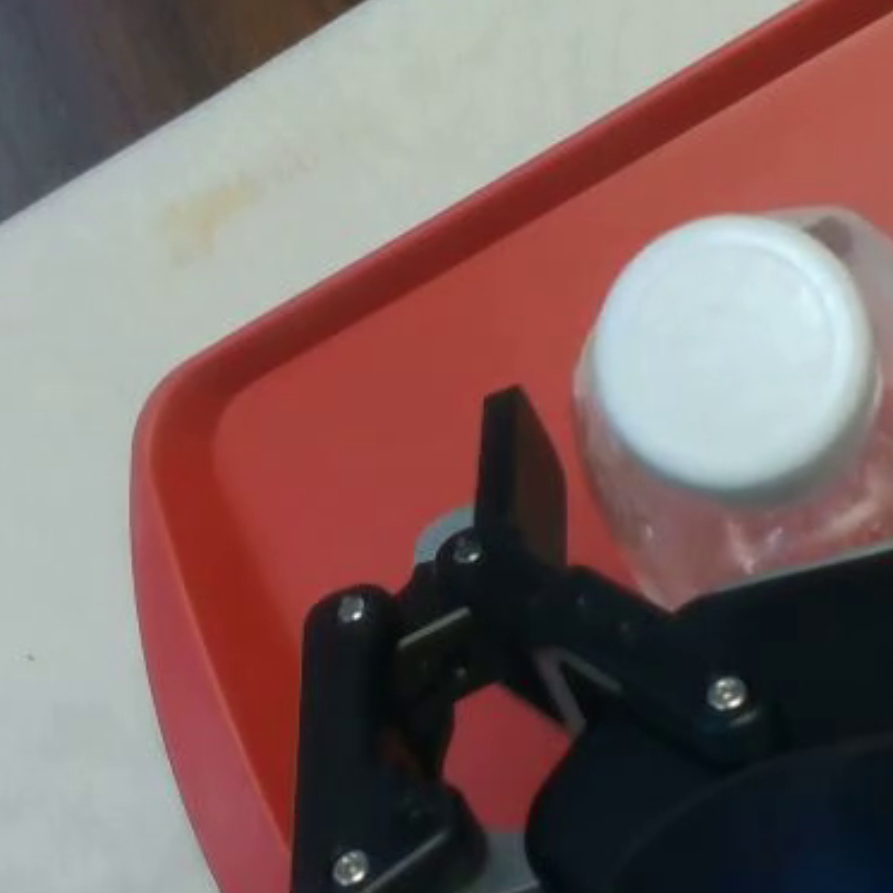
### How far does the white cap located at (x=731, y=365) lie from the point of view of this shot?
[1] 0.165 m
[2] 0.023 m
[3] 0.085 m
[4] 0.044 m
[1] 0.165 m

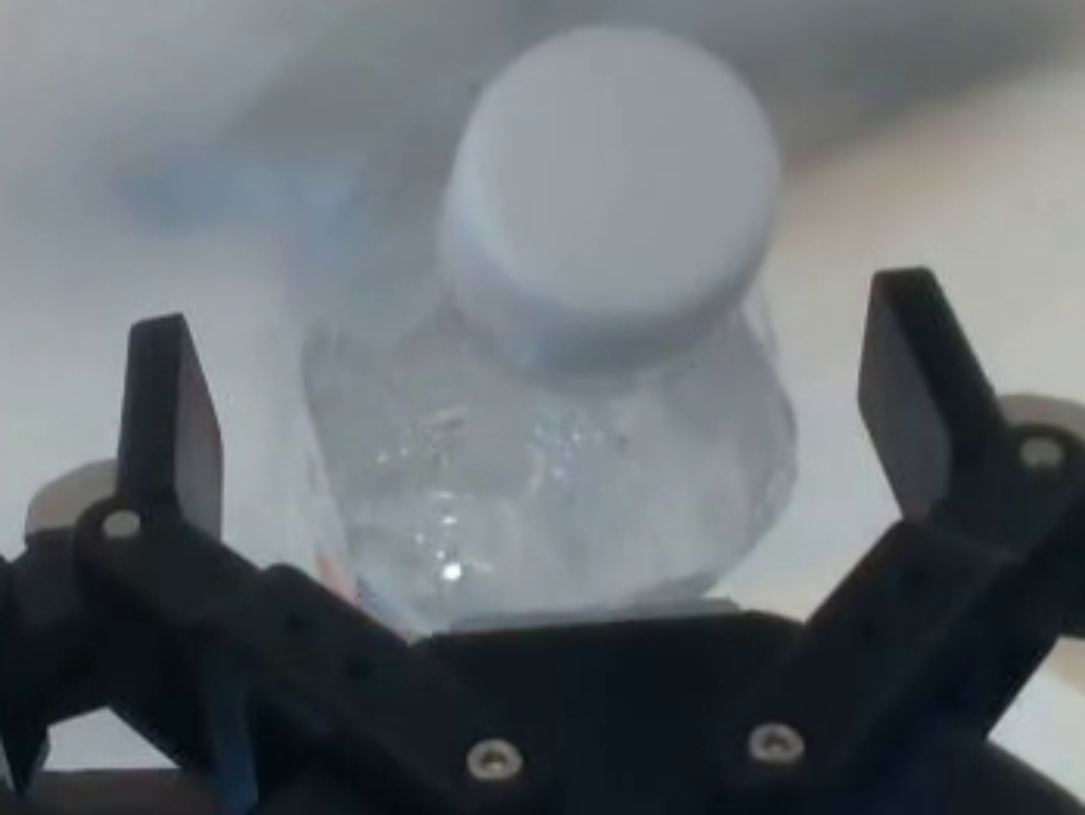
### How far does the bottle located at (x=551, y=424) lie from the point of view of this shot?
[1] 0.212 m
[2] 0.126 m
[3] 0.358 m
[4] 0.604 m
[1] 0.212 m

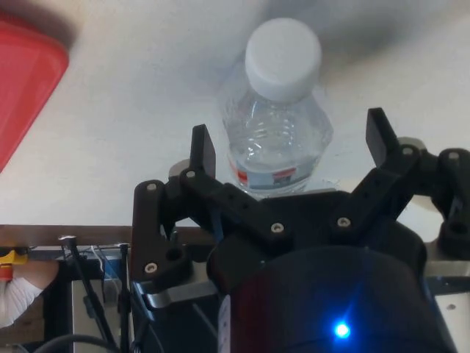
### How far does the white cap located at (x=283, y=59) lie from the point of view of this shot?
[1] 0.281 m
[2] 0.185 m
[2] 0.185 m

